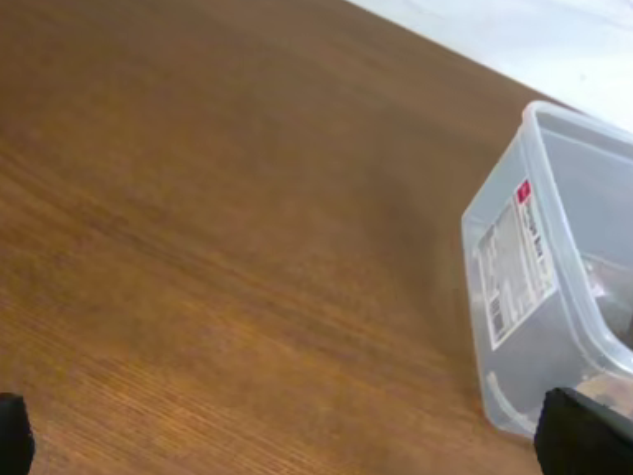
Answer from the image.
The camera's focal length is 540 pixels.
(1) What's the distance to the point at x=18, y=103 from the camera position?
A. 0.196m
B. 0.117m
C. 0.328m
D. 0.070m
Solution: C
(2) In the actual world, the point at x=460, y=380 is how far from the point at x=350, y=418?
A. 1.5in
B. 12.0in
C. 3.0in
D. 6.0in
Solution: C
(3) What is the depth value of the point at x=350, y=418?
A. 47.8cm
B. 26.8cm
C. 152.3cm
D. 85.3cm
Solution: B
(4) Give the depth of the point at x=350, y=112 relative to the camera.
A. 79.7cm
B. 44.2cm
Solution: B
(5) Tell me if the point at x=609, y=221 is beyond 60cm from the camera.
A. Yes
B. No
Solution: B
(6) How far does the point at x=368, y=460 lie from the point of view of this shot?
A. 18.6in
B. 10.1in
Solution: B
